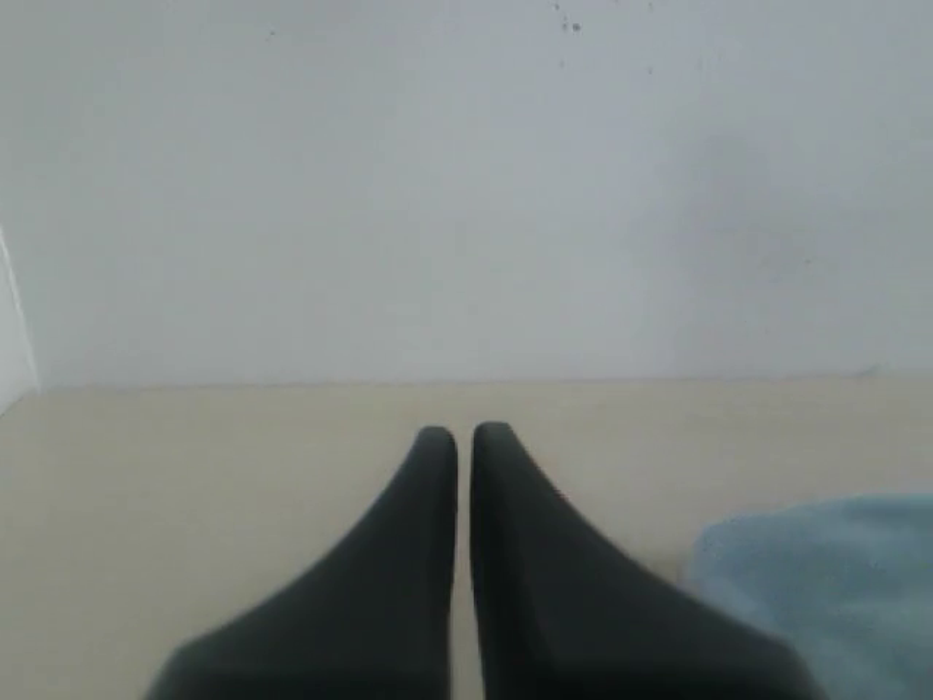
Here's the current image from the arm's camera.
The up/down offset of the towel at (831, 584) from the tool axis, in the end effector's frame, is 20cm down.
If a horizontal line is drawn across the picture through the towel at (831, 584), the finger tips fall above it.
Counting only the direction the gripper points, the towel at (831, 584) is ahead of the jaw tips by 22cm.
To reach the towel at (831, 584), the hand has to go right.
